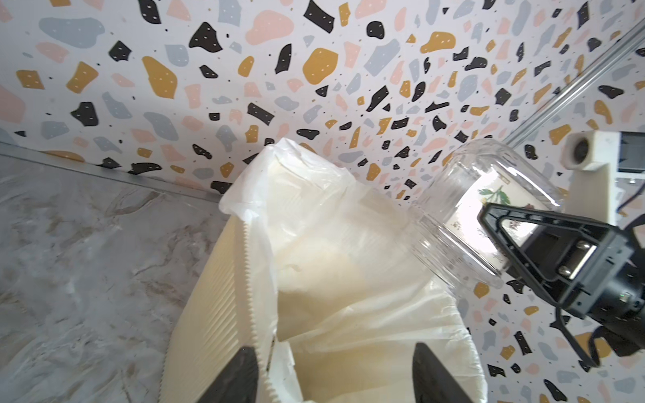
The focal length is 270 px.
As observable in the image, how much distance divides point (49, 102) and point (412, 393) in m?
0.57

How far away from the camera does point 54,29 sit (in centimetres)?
33.1

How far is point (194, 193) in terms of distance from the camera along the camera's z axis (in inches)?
22.40

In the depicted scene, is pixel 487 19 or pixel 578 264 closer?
pixel 578 264

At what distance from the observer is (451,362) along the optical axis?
0.27 metres

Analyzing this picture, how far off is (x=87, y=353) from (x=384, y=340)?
1.168ft

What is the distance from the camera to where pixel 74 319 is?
0.34m

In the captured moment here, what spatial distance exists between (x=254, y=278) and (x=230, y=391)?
97mm

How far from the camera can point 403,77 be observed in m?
0.54

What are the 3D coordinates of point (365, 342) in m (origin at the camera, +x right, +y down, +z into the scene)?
(0.057, 0.173, 0.347)

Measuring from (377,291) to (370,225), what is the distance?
0.09 m

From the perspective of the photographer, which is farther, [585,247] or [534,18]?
[534,18]

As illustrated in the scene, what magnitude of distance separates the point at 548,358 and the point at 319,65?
0.82m

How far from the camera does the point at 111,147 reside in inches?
18.07

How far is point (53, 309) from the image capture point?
34.0cm

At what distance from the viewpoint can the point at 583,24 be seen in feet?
1.87

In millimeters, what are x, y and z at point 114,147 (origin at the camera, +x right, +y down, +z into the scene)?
(-338, -82, 461)

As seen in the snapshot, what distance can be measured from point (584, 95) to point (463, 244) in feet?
2.53

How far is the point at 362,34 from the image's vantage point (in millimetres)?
454

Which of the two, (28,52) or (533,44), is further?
(533,44)

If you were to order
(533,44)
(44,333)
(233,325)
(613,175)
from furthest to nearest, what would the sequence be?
(533,44) → (44,333) → (613,175) → (233,325)

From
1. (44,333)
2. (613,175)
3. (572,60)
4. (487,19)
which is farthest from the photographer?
(572,60)

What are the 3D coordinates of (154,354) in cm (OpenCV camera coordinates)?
(-22.1, 19.0, 36.7)
